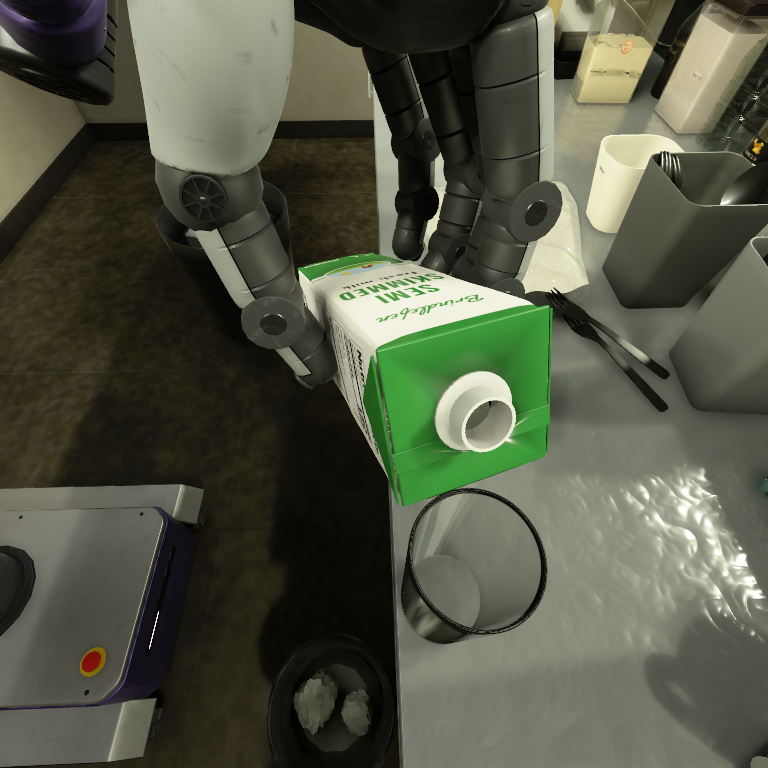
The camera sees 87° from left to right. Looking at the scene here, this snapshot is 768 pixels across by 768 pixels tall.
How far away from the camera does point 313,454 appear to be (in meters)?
1.33

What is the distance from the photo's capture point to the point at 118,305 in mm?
1725

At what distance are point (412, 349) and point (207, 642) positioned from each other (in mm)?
1217

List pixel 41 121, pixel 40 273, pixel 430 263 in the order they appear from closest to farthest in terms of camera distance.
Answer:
1. pixel 430 263
2. pixel 40 273
3. pixel 41 121

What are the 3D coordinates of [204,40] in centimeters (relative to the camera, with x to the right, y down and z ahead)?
(-5.0, -9.5, 11.2)

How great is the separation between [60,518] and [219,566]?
404 millimetres

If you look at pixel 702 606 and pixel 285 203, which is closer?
pixel 702 606

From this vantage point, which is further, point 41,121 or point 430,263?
point 41,121

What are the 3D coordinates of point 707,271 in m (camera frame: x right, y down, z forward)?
(0.350, -0.122, 0.437)

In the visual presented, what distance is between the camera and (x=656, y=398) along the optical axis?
1.346ft

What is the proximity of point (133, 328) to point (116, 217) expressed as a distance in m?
0.85

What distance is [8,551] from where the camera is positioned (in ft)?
2.92

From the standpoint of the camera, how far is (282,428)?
1389mm

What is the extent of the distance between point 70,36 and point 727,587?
27.82 inches

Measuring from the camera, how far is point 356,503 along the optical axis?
4.070ft

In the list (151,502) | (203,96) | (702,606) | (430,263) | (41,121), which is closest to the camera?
(203,96)

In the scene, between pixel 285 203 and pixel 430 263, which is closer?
pixel 430 263

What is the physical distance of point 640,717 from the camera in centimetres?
27.0

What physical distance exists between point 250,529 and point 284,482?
0.543 ft

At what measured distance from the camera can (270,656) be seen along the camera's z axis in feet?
3.34

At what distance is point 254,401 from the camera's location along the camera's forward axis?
4.760 feet

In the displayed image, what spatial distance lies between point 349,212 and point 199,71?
2165mm

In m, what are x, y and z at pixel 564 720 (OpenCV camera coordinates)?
(0.120, 0.224, 0.269)
